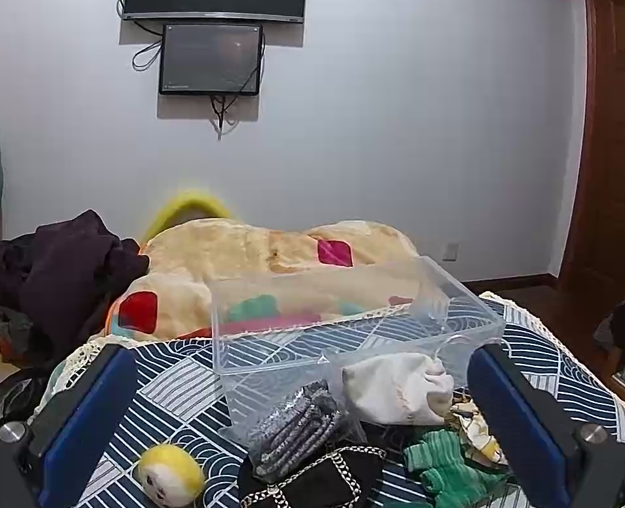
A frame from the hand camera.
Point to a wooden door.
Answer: (621, 127)
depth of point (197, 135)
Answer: about 154 centimeters
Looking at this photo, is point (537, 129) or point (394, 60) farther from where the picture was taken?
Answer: point (537, 129)
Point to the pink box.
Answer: not visible
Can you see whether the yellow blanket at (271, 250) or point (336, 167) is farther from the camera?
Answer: point (336, 167)
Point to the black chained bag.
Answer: (310, 497)
